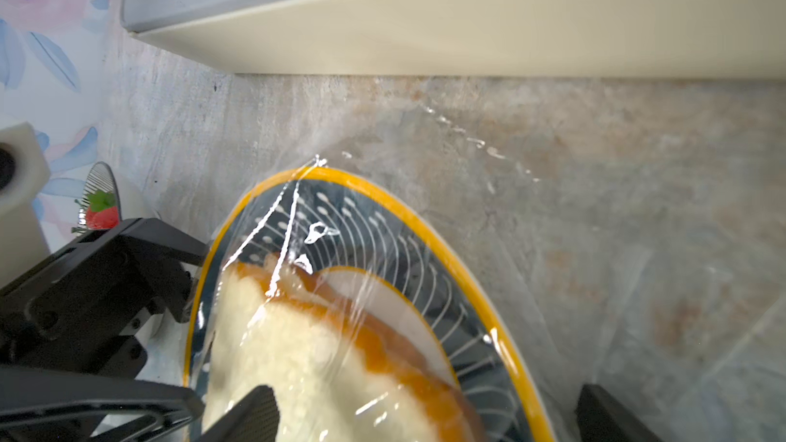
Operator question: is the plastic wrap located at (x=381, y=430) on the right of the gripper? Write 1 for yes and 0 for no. 0
